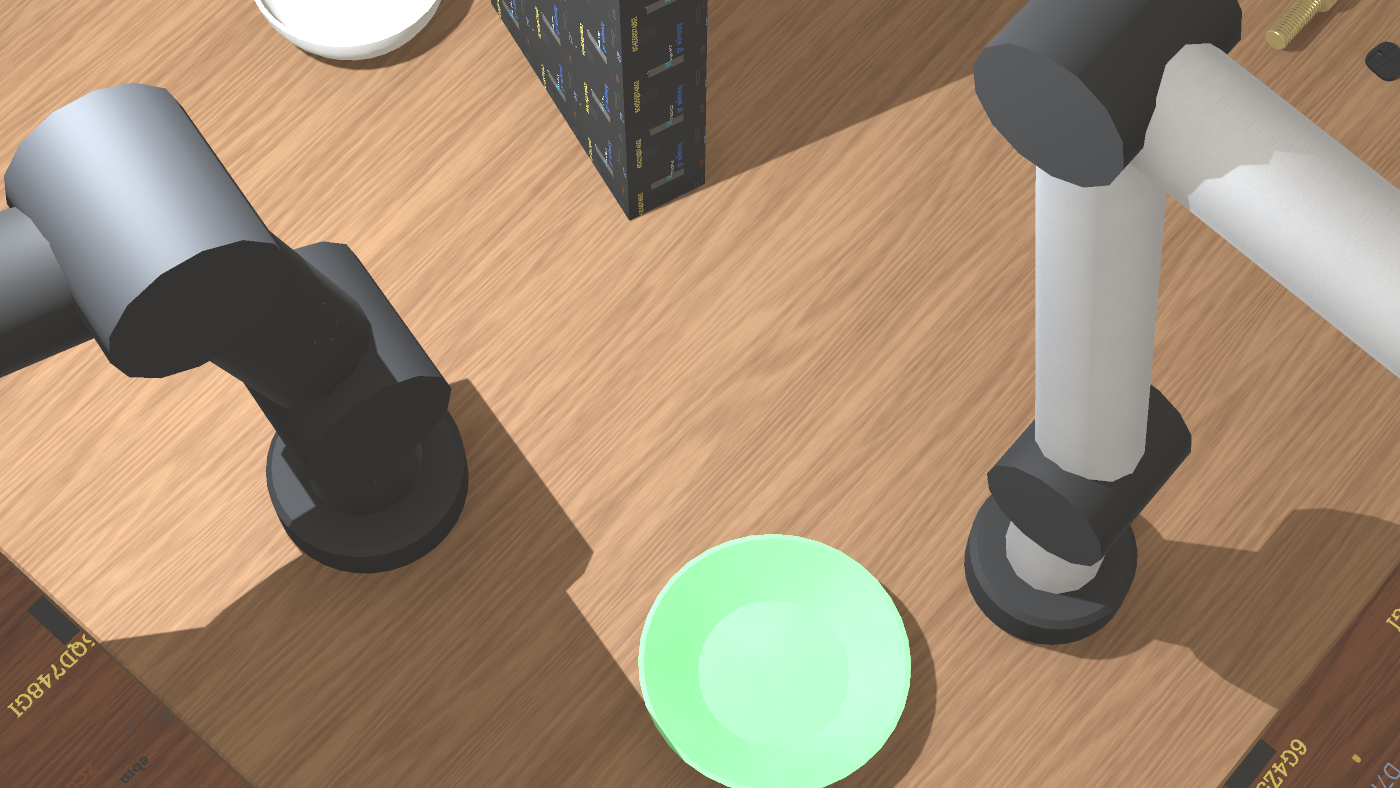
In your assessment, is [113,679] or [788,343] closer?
[788,343]

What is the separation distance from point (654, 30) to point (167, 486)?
0.401 meters

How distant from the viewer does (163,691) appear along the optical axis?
1.282m

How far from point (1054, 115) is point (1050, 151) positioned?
24mm

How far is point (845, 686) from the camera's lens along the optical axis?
128.1 centimetres

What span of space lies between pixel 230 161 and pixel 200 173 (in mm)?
481

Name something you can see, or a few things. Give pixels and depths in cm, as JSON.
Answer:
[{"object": "bolt", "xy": [1295, 21], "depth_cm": 145.8}]

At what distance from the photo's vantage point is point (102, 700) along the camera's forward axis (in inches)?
79.64

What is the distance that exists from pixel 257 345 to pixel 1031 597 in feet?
1.556

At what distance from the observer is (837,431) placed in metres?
1.354

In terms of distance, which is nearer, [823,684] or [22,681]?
[823,684]

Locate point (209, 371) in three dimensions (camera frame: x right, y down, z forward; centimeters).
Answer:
(-30.0, -1.4, 136.8)

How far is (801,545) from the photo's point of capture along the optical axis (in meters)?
1.298

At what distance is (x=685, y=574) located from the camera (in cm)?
129.0

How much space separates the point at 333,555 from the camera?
4.225 ft

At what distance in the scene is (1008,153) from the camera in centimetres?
143.7

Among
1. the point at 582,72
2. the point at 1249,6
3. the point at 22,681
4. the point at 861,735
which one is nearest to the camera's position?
the point at 861,735

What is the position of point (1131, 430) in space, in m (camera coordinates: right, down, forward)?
(0.213, 0.018, 1.102)
